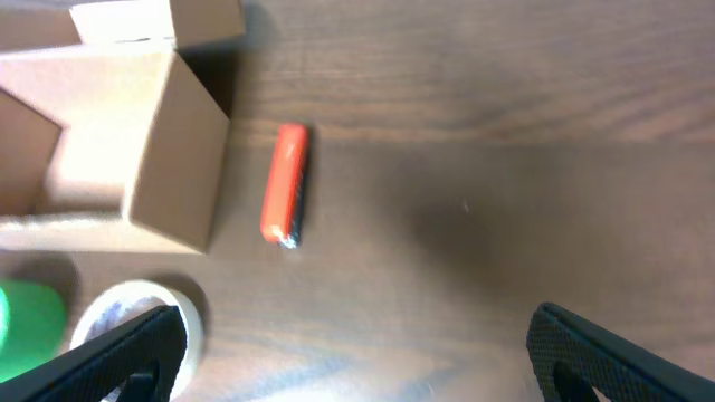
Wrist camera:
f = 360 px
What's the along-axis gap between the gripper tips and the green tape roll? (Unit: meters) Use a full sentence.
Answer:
The forward offset of the green tape roll from the gripper's fingertips along the approach axis is 0.141 m.
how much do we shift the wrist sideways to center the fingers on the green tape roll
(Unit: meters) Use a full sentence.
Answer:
To be in line with the green tape roll, the fingertips should slide 0.249 m to the left.
